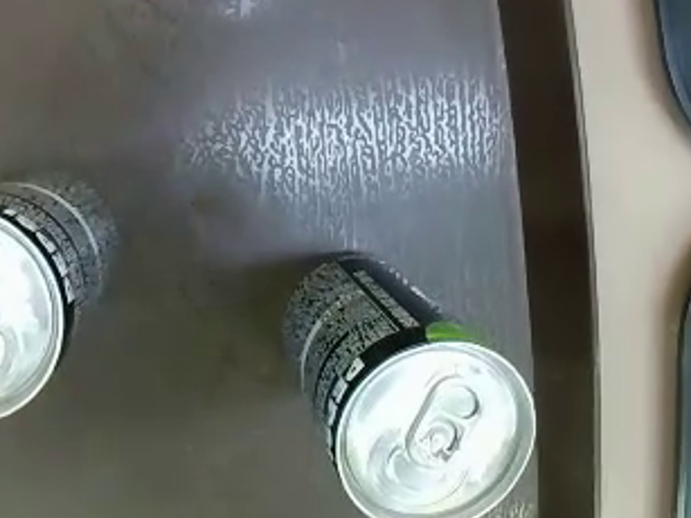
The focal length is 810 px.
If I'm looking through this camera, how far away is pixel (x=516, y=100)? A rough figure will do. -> 31 cm.
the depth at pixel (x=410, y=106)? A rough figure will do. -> 30 cm.
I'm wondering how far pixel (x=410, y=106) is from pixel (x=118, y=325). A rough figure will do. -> 14 cm.
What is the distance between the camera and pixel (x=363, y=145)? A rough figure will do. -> 30 cm.
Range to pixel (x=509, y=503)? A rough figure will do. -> 34 cm.
